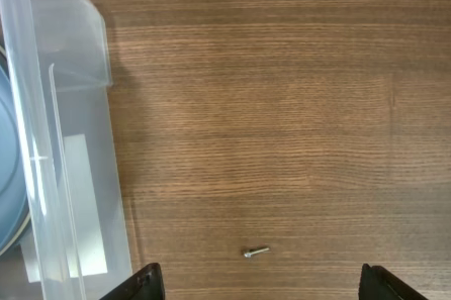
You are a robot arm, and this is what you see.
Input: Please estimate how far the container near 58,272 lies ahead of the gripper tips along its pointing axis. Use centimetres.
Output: about 5.0 centimeters
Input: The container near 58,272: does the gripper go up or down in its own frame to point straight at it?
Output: down
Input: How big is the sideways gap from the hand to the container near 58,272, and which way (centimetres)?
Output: 10.5 centimeters to the left
